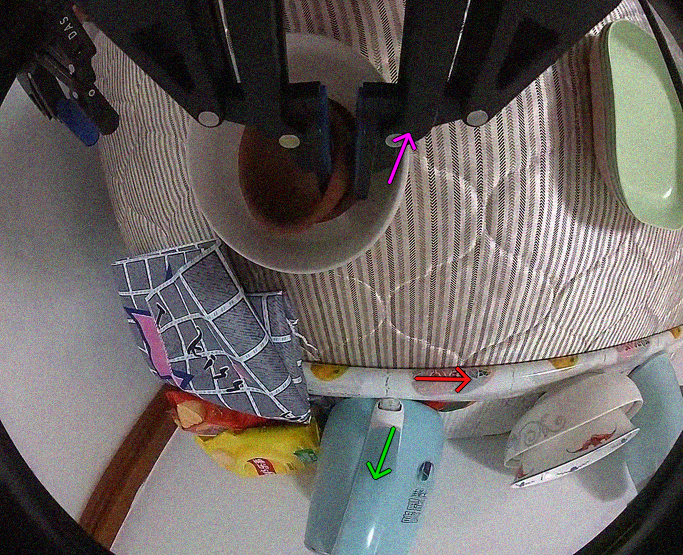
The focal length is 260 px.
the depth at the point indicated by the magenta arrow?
Roughly 72 millimetres.
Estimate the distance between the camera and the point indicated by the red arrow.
Roughly 205 millimetres.
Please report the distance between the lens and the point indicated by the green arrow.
Roughly 141 millimetres.
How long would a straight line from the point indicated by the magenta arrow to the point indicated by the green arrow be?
Roughly 208 millimetres.
